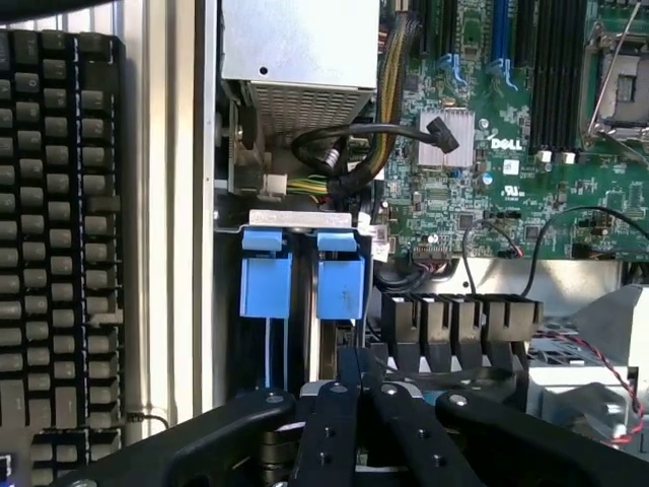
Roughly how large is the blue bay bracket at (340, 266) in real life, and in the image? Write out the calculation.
Real span ≈ 3.9 cm
Edges: (340, 231), (340, 319)
Span in pixels = 319 - 231 = 88 px
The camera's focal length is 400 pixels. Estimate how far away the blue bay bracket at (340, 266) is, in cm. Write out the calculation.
Distance = focal length × real span / span in pixels = 400 × 3.9 / 88 = 17.7 cm
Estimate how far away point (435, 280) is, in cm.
33.2
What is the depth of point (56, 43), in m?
0.27
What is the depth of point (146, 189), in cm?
31.4
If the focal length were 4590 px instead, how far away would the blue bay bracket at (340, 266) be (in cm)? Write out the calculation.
Distance = focal length × real span / span in pixels = 4590 × 3.9 / 88 = 203.4 cm
